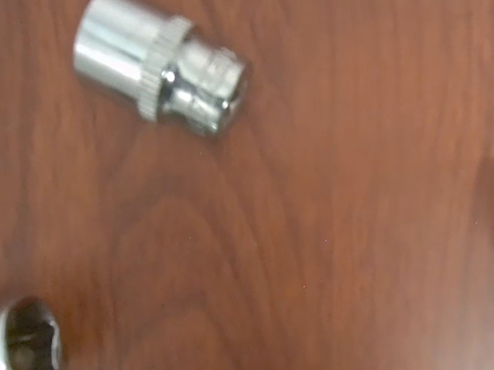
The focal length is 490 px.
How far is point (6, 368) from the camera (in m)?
0.080
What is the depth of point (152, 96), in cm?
7.8
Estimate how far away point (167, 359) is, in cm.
9.6
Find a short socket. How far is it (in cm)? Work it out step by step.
Pixel: (140, 54)
Opposite edges: (84, 12), (233, 116)
Apparent size = √((233 − 84)² + (116 − 12)²) = 182 px
Real size ≈ 2.8 cm
Depth = focal length × real size ÷ apparent size = 490 × 2.8 ÷ 182 = 7.5 cm
